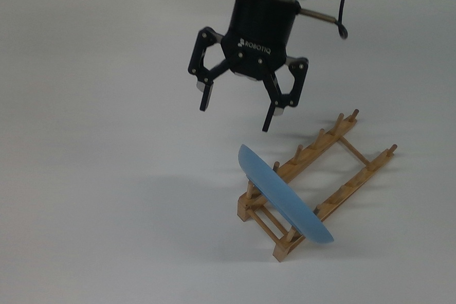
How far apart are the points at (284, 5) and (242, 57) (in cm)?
8.0
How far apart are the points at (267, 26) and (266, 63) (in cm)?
4.9
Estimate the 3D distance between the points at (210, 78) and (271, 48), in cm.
8.6
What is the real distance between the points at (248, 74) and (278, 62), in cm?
4.1
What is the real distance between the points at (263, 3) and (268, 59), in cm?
7.3
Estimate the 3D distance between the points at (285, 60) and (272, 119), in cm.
7.8
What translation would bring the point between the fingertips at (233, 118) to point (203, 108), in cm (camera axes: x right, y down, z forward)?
-4.0, -1.3, -0.6
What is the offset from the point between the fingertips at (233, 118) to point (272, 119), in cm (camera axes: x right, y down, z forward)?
5.0, 0.3, -1.5
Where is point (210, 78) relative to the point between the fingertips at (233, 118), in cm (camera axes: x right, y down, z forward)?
-2.9, -4.8, -2.8
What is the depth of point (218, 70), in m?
0.569
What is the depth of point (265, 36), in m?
0.525
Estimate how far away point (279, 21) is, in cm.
52.2
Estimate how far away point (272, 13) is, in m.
0.515
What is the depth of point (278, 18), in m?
0.519
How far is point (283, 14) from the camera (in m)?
0.519
